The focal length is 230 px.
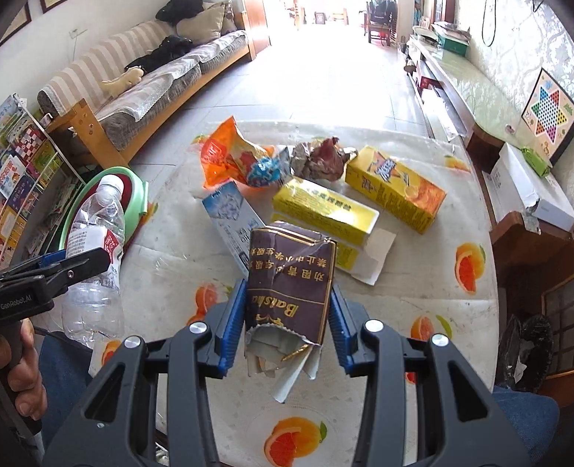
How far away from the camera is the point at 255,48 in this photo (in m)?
1.84

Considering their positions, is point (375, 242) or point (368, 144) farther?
point (368, 144)

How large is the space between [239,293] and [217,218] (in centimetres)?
16.7

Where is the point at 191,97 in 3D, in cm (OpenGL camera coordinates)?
(-79.5, 111.9, -151.9)

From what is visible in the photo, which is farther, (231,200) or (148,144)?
(148,144)

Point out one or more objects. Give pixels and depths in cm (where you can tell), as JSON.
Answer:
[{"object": "sofa", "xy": [147, 86], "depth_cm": 90.7}, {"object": "torn brown cigarette pack", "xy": [291, 275], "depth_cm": 10.6}, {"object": "crumpled foil wrapper", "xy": [321, 161], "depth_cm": 27.9}, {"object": "low cabinet", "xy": [514, 229]}, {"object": "bottle", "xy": [99, 224]}, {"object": "table", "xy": [417, 253], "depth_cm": 24.3}]

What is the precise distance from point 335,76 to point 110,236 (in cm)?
184.9

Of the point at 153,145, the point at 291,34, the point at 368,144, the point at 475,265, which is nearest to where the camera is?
the point at 475,265

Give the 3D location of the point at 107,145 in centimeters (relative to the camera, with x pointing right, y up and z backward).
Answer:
(-88.3, 42.5, -79.8)

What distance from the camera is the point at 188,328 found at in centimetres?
7.6

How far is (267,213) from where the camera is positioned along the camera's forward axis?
0.974 feet

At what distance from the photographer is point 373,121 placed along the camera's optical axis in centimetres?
108.8

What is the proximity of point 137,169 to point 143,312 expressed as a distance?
1220 millimetres

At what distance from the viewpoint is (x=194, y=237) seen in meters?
0.29

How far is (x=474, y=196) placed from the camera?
0.27 meters

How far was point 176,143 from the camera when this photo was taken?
3.863ft

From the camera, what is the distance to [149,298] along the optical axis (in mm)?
251

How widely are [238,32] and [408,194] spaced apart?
2238 millimetres
